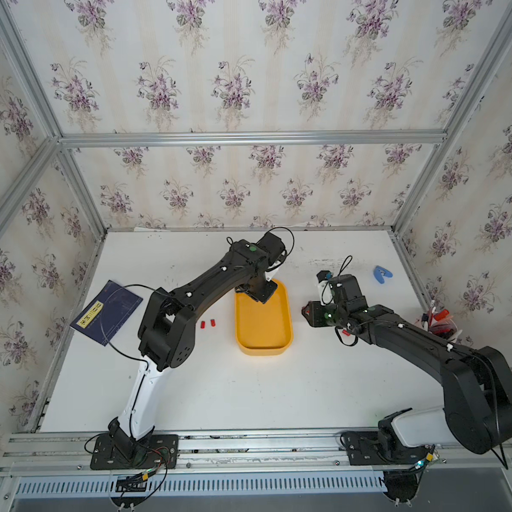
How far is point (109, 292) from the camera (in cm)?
101.8
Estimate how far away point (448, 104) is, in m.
0.917
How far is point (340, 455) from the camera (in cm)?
74.5
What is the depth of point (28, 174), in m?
0.813
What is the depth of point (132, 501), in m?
0.688
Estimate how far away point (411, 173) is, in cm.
108.1
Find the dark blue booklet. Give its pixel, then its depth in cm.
(100, 321), 96.2 cm
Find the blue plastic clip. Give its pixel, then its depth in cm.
(378, 271), 108.5 cm
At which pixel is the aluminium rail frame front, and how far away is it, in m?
(305, 471), 0.727 m
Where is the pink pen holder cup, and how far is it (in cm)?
(442, 324), 86.1 cm
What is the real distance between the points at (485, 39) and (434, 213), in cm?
49.8
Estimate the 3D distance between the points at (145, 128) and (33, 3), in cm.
35.8
